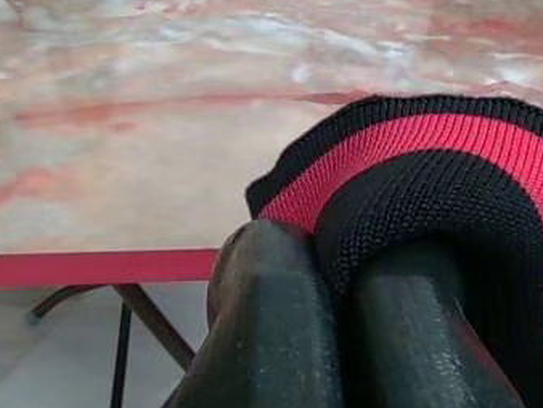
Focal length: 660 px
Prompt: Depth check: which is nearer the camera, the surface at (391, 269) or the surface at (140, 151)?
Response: surface at (391, 269)

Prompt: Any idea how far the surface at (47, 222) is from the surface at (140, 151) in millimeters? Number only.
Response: 65

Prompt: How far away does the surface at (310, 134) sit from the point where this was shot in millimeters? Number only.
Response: 106

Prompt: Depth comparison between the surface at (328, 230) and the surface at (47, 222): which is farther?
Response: surface at (47, 222)

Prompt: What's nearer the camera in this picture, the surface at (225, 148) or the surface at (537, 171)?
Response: surface at (537, 171)

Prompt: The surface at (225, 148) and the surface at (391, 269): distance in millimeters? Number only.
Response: 255

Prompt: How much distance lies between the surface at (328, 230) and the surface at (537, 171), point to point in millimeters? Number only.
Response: 29

